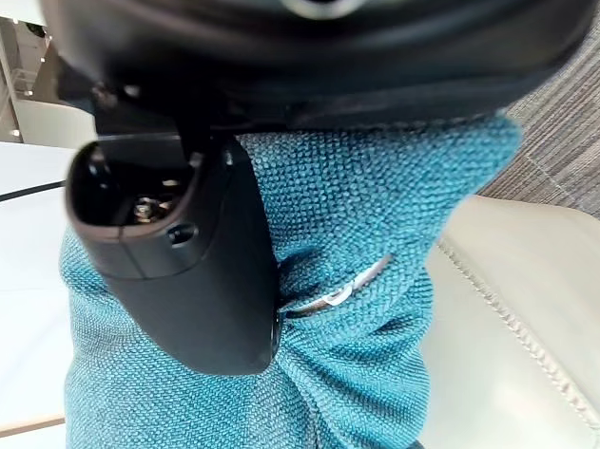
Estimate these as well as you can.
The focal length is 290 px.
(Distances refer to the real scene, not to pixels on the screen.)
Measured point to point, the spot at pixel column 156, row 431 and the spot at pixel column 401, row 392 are 8.2cm apart.
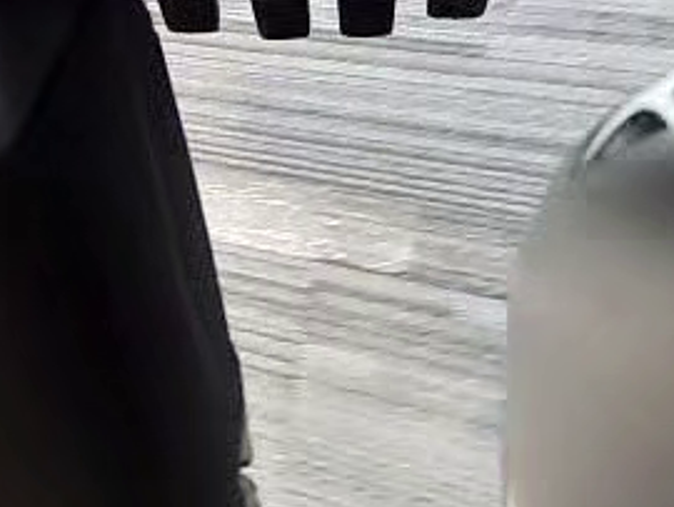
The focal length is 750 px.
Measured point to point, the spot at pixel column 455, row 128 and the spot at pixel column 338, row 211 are 10.3cm apart.
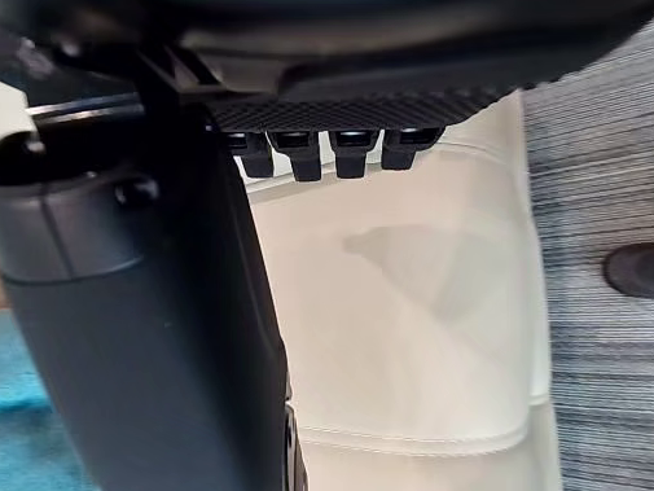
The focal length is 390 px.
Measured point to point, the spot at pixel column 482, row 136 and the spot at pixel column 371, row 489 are 23.9cm apart.
